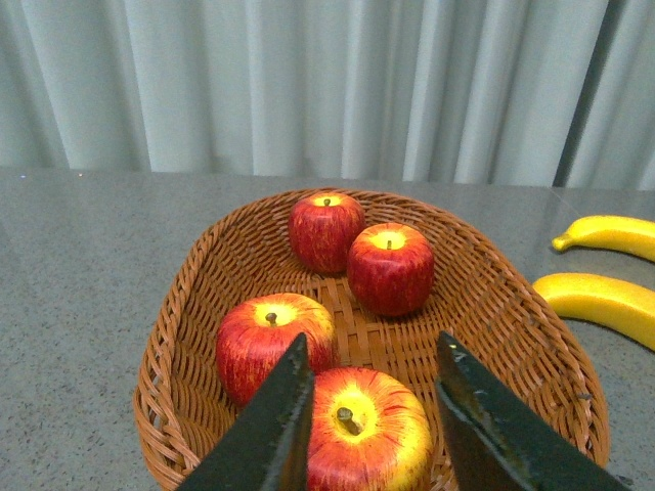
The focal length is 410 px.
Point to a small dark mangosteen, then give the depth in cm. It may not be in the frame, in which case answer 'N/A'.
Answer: N/A
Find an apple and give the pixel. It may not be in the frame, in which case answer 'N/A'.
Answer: 363,423
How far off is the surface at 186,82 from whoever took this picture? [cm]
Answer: Depth: 60.5 cm.
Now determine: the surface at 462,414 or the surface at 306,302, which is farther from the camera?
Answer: The surface at 306,302 is deeper.
